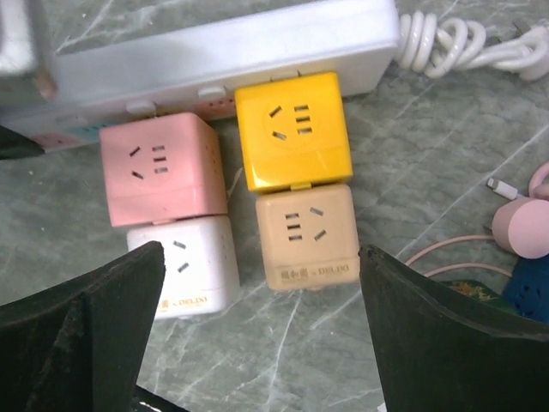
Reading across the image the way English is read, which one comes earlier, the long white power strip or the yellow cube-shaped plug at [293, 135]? the long white power strip
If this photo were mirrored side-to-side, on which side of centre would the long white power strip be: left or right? right
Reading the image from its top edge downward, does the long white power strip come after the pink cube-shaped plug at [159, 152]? no
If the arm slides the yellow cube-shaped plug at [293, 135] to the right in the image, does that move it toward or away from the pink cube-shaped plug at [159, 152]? away from
